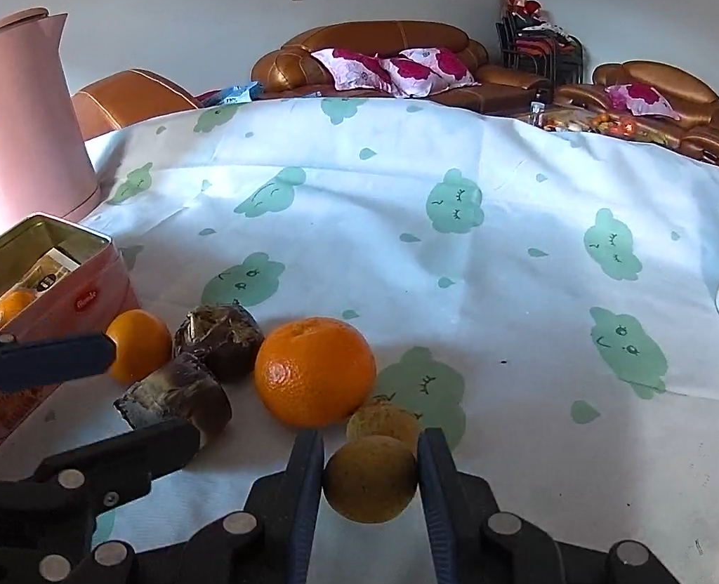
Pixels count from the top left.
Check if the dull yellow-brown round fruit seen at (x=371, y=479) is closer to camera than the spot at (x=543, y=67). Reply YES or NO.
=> YES
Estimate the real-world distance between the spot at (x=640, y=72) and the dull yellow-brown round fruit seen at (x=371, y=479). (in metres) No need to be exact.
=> 3.9 m
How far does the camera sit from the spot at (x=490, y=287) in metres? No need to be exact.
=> 0.2 m
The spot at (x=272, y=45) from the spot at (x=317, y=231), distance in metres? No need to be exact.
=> 2.7 m
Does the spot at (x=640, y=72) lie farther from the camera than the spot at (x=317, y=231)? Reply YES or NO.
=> YES
